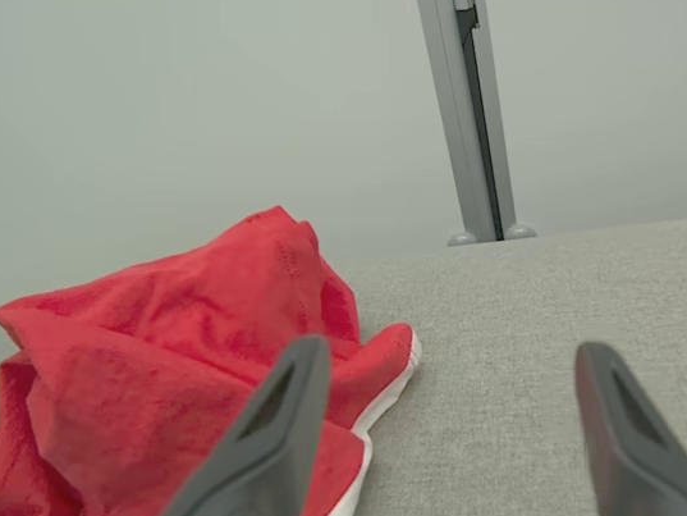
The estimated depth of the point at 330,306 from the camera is 314 mm.
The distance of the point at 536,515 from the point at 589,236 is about 252 mm.
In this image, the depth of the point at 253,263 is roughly 272 mm.
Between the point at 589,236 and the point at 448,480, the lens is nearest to the point at 448,480.
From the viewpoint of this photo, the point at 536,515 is 217 mm away.
